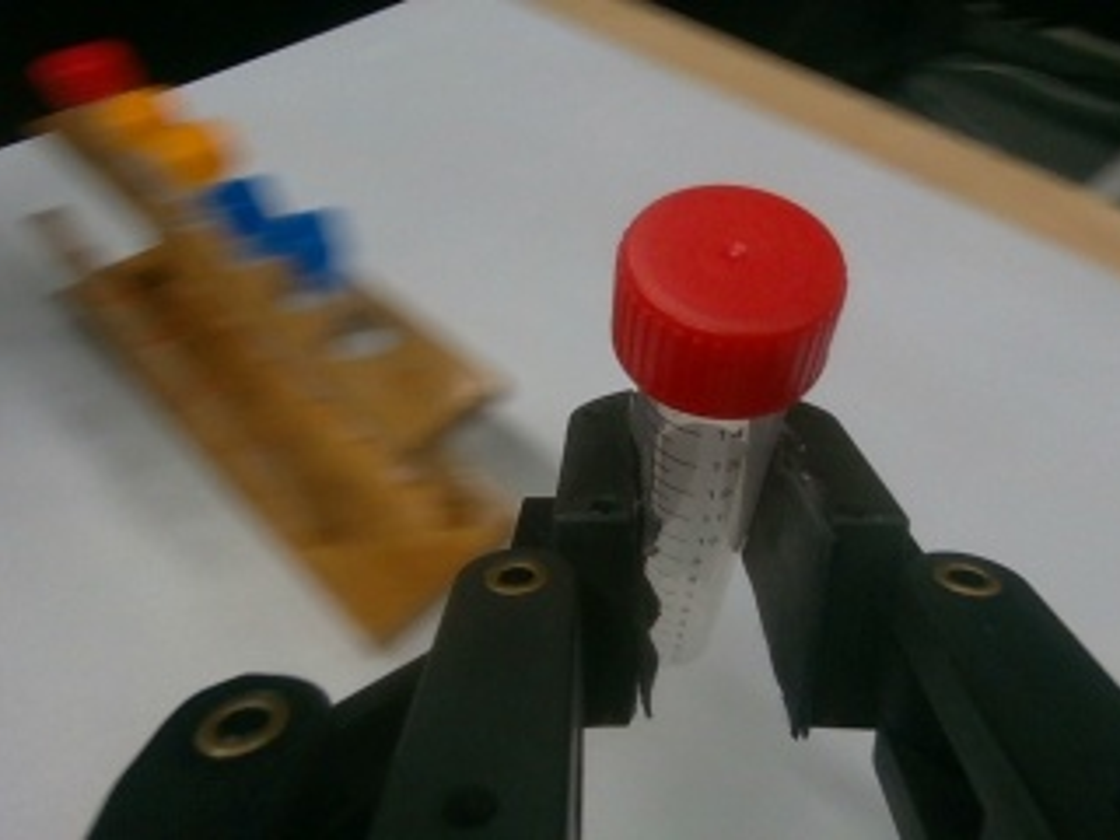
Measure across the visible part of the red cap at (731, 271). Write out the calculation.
True size ≈ 2.0 cm
Endpoints: (696, 414), (752, 190)
Apparent size = √((752 - 696)² + (414 - 190)²) = 231 px
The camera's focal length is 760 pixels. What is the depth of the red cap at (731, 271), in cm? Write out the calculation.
Distance from the camera = focal length · true size / apparent size = 760 · 2.0 / 231 = 6.6 cm
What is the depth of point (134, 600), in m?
0.27
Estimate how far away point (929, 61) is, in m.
1.81
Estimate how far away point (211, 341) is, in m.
0.33
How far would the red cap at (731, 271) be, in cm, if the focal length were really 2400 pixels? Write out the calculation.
Distance from the camera = focal length · true size / apparent size = 2400 · 2.0 / 231 = 20.8 cm
